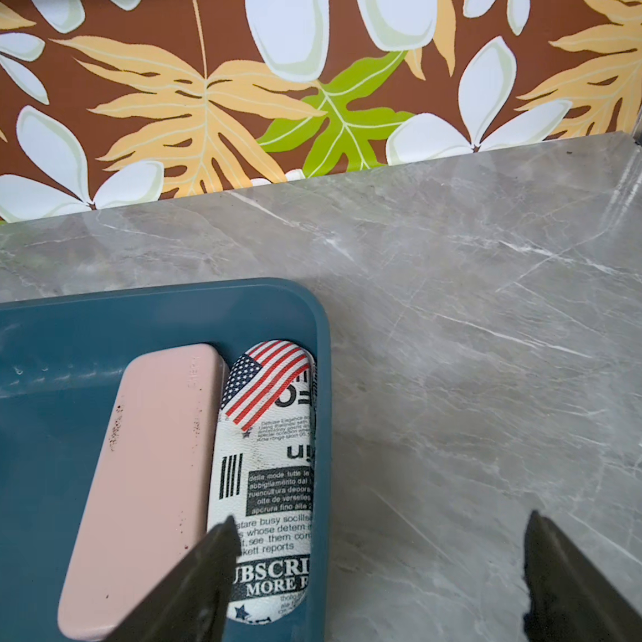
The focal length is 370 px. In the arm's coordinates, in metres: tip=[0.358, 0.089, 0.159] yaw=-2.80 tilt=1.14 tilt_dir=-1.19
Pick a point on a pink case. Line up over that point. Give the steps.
Pink case: at (147, 504)
Spot straight below the gripper: (398, 605)
Gap right in the image ≈ -0.143 m
Gap up in the image ≈ 0.041 m
Image right, in the arm's axes = (cos(yaw), sin(yaw)) = (cos(-2.80), sin(-2.80)) = (-0.942, -0.335)
Image up, in the arm's axes = (-sin(yaw), cos(yaw)) = (0.335, -0.942)
Move = gap right × image right + gap up × image up = -0.143 × (-0.942, -0.335) + 0.041 × (0.335, -0.942) = (0.148, 0.009) m
Goal = tip + move = (0.358, 0.089) + (0.148, 0.009) = (0.506, 0.098) m
Length of the move = √(0.148² + 0.009²) = 0.148 m
Lined up before moving (within 0.02 m)? 0.148 ≥ 0.02, so no
